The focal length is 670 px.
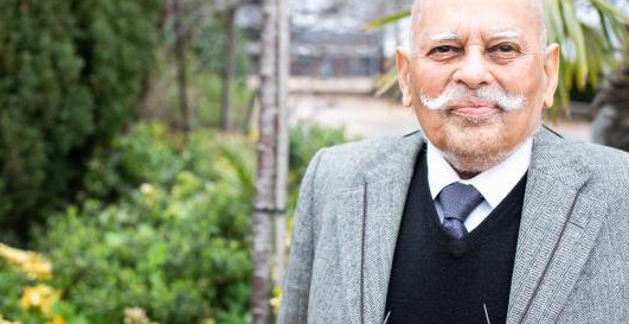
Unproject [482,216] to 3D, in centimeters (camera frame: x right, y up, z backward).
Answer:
(34, -11, -134)

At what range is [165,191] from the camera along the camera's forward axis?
516 cm

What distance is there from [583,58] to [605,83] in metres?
1.35

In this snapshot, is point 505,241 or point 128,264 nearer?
point 505,241

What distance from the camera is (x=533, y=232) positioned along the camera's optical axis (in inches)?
50.2

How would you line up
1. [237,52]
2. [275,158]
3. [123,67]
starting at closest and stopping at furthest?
1. [275,158]
2. [123,67]
3. [237,52]

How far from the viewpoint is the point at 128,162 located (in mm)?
5523

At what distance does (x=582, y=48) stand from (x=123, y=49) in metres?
3.92

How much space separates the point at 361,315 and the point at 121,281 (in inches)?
97.7

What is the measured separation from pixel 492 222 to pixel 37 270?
3.01 meters

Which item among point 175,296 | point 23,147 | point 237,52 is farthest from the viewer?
point 237,52

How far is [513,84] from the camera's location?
125cm

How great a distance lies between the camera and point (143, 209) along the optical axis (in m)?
4.66

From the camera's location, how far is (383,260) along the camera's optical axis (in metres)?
1.38

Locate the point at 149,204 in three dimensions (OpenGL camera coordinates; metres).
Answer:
(-1.15, -0.30, -4.69)

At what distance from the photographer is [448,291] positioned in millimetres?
1314

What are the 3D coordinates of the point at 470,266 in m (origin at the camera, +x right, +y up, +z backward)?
(0.31, -0.21, -1.31)

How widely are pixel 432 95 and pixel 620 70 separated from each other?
2.50 m

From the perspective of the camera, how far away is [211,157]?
20.2ft

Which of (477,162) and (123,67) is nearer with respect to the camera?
(477,162)

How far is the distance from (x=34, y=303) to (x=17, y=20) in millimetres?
2174

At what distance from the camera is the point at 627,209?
1.27 m

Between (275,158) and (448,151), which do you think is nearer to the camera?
(448,151)
